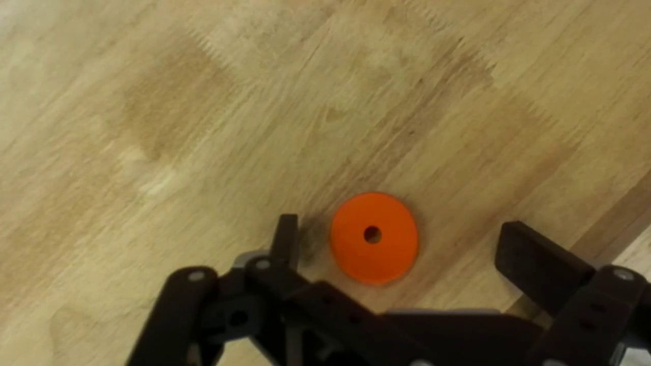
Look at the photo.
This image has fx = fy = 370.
width across the orange disc located at [374, 259] = 4 centimetres
